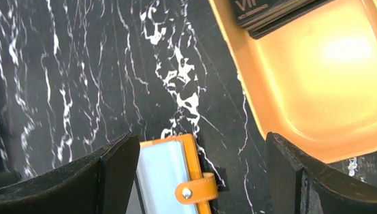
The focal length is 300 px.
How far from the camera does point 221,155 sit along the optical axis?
28.7 centimetres

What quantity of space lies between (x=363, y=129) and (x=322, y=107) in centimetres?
3.3

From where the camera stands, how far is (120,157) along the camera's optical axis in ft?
0.405

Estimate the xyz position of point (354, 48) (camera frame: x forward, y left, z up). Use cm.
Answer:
(20.3, -12.0, 4.3)

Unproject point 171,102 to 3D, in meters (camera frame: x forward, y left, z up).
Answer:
(0.319, 0.018, 0.004)

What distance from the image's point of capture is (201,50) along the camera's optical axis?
0.288 meters

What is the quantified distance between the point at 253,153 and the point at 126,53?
18.9 cm

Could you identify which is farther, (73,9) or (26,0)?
(26,0)

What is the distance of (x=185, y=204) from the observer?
28.2 centimetres

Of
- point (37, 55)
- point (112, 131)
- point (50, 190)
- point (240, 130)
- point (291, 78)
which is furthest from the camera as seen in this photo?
point (37, 55)

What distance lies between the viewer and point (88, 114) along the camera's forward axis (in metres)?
0.408

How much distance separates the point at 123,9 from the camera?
13.65 inches

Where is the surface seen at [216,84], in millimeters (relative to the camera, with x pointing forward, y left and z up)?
(282, -27, 22)

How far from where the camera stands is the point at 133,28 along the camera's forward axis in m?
0.340

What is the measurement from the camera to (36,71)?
0.474 m

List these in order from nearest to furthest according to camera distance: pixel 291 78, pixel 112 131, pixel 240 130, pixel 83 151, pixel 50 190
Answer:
pixel 50 190
pixel 291 78
pixel 240 130
pixel 112 131
pixel 83 151

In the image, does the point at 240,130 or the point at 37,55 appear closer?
the point at 240,130

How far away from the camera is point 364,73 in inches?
7.87

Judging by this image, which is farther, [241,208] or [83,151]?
[83,151]

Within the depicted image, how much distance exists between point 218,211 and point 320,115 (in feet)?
0.470

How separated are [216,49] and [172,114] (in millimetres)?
87

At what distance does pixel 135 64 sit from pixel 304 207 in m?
0.286

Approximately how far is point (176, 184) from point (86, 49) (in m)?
0.214
